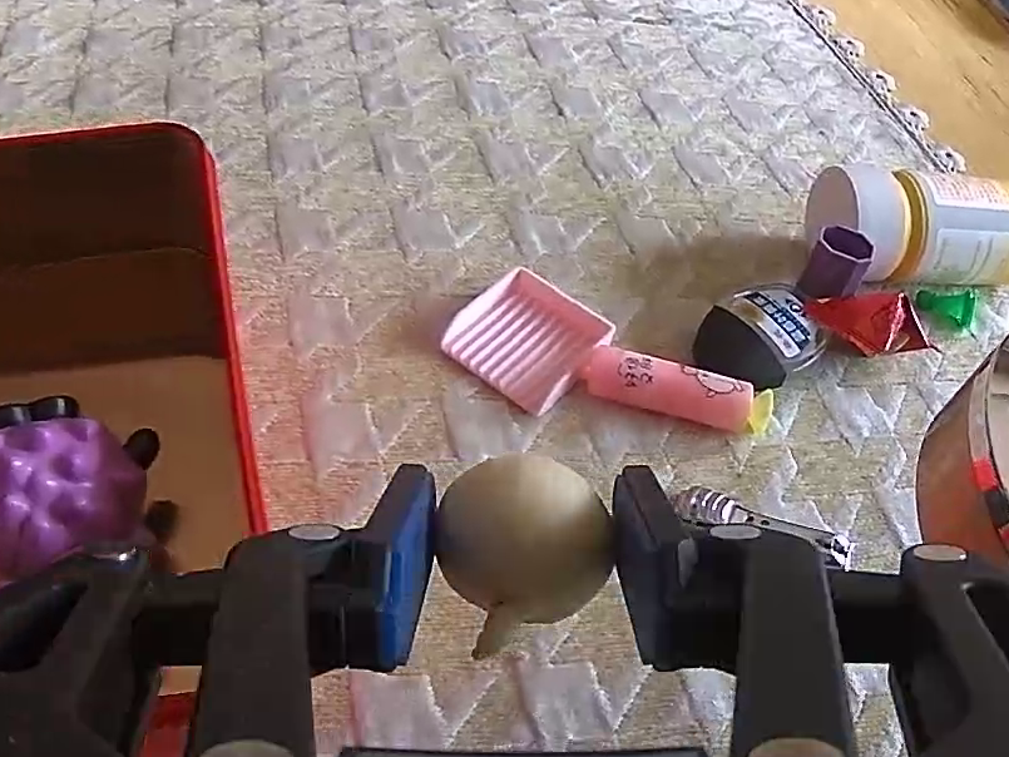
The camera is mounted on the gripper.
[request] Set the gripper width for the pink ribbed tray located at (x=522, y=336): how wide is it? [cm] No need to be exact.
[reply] 4 cm
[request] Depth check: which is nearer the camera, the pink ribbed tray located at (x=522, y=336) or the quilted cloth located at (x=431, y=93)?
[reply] the pink ribbed tray
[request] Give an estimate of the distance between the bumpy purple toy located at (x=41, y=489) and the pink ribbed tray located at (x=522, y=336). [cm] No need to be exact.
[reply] 17 cm
